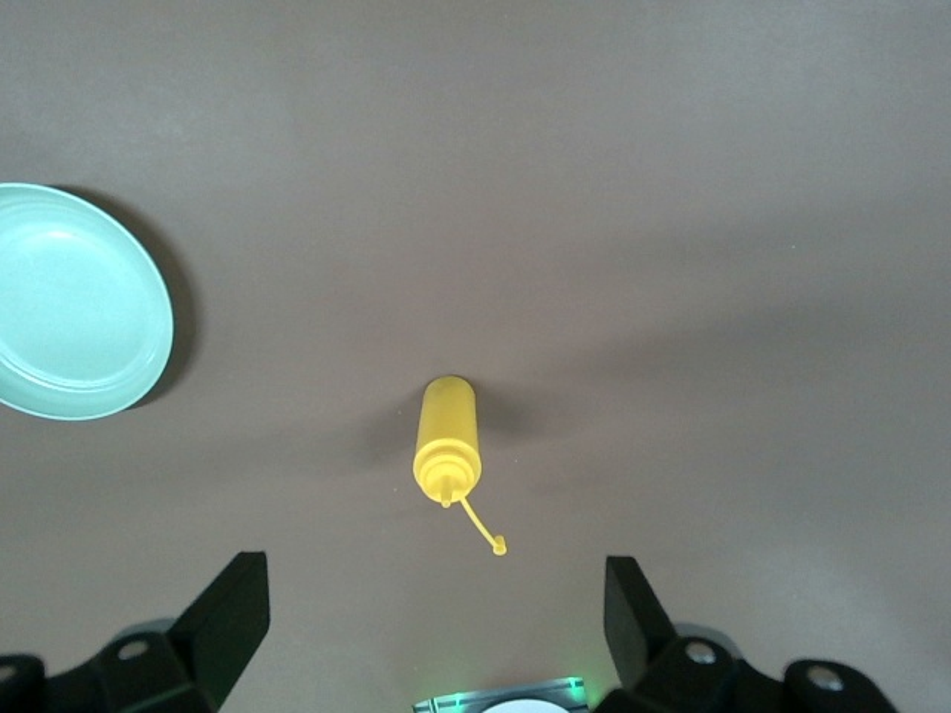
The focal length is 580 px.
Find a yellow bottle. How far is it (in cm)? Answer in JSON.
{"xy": [448, 464], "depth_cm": 39.4}
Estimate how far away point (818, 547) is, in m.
0.608
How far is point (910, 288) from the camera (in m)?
0.517
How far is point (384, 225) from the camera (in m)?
0.480
